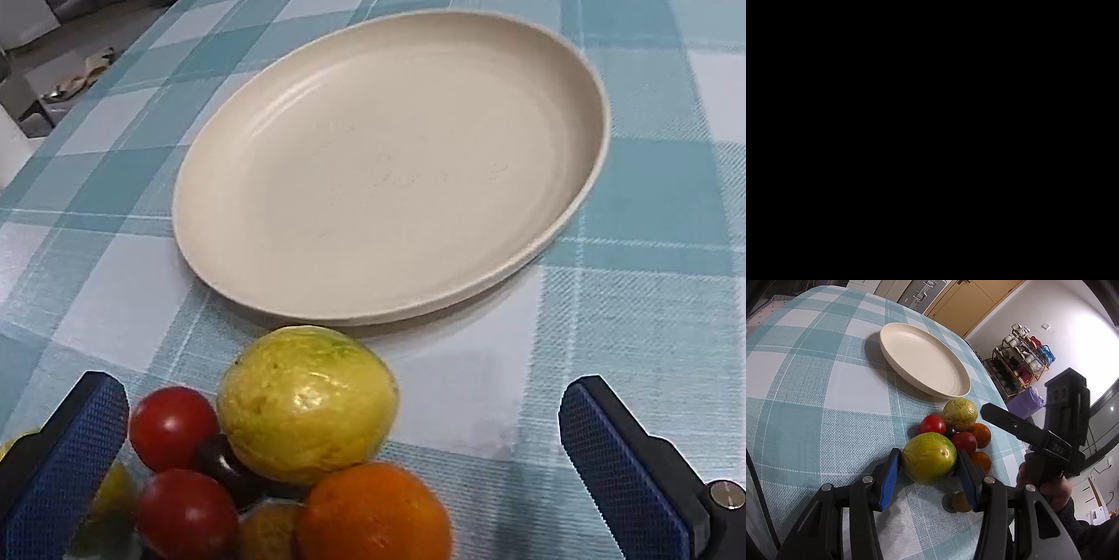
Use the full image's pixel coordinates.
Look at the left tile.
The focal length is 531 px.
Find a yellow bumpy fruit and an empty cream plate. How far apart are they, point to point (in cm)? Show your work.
Yellow bumpy fruit: pixel (308, 401), depth ≈ 14.3 cm
Empty cream plate: pixel (392, 165), depth ≈ 25.8 cm
Gap in the image plane ≈ 8.7 cm
Depth gap = 25.8 - 14.3 = 11.5 cm
Total distance = √(gap in the image plane² + depth gap²) = √(8.7² + 11.5²) = 14.4 cm
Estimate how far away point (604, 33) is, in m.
0.282
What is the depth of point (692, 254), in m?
0.175
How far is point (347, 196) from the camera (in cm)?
25.4
